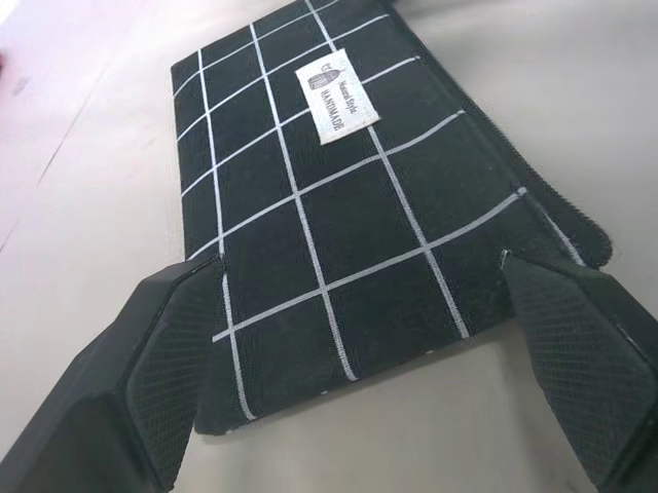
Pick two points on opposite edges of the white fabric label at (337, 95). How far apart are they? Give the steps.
Actual size ≈ 2.3 cm
Endpoints: (309, 108), (361, 84)
Size in the image = √((361 − 309)² + (108 − 84)²) = 57 px
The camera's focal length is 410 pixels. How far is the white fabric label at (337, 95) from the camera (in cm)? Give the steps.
Distance = focal length × actual size / size in the image = 410 × 2.3 / 57 = 16.5 cm
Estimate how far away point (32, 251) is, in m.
0.239
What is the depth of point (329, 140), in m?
0.154
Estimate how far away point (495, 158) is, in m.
0.121
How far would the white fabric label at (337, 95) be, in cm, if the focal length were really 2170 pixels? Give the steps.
Distance = focal length × actual size / size in the image = 2170 × 2.3 / 57 = 87.6 cm
